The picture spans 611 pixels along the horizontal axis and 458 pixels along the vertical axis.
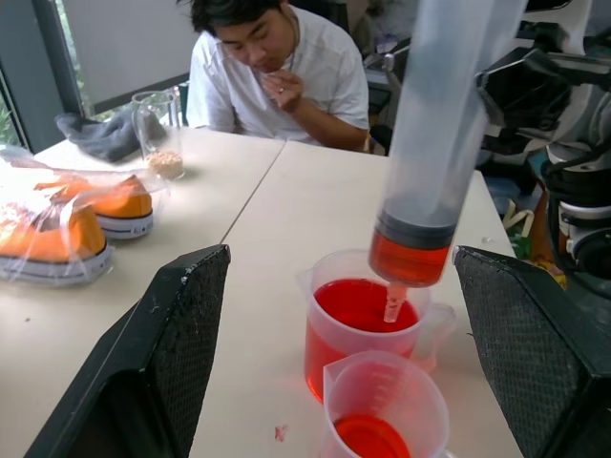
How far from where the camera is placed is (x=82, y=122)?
2.165 ft

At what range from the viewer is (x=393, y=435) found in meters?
0.28

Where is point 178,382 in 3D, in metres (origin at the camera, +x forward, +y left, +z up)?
(0.065, 0.022, -0.026)

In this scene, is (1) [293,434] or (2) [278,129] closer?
(1) [293,434]

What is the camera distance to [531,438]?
0.07m

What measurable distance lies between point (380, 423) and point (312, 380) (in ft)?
0.20

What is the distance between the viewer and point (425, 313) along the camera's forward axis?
272 millimetres

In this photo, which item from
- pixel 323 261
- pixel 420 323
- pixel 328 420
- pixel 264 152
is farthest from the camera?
pixel 264 152

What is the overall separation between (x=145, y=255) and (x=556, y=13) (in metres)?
0.43

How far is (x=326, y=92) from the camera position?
1.01 meters

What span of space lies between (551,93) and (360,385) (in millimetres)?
214

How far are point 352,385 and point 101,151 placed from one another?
22.65 inches

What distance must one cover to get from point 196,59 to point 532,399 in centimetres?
110.8

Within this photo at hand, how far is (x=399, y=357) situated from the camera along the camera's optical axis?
25.3 cm

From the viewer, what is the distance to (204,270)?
82 mm

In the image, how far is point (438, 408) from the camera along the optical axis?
0.754ft

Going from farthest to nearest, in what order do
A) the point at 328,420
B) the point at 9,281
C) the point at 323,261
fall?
the point at 9,281
the point at 323,261
the point at 328,420

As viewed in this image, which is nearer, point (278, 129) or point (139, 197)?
point (139, 197)

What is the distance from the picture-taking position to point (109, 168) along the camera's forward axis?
0.61 meters

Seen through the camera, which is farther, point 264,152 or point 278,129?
point 278,129

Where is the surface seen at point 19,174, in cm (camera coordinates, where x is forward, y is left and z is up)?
(42.0, 32.7, 6.5)

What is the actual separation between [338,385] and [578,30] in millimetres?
247

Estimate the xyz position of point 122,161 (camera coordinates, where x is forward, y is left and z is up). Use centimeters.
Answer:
(63.2, 31.2, 11.8)
